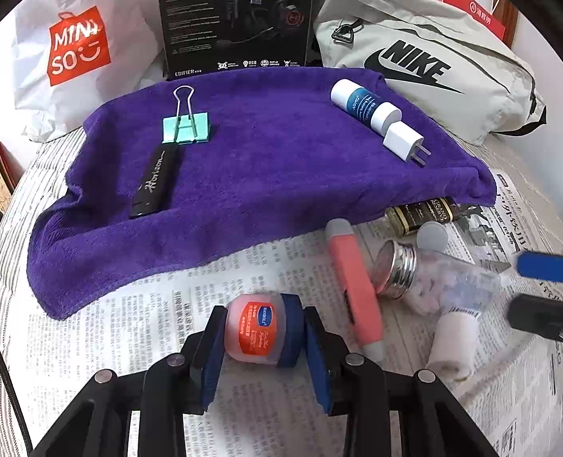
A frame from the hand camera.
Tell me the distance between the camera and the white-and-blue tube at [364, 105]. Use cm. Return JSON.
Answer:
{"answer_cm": 21.8}
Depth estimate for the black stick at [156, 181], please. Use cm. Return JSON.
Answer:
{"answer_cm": 15.6}
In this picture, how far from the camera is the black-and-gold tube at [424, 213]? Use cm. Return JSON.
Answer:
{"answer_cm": 16.4}
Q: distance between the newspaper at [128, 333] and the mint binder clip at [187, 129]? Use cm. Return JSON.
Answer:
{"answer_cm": 16.9}
